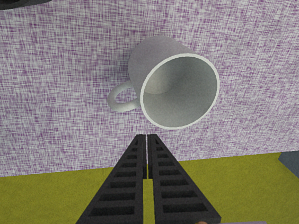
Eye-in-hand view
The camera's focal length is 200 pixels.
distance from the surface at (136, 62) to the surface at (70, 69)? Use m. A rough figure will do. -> Roughly 0.09m
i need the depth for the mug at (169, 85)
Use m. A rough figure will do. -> Roughly 0.31m
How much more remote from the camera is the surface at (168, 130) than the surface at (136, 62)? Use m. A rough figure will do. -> Roughly 0.12m
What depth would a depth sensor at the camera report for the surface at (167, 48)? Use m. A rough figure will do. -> Roughly 0.21m
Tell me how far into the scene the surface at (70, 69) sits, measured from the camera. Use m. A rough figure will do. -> Roughly 0.26m
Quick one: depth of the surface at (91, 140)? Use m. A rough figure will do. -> Roughly 0.33m
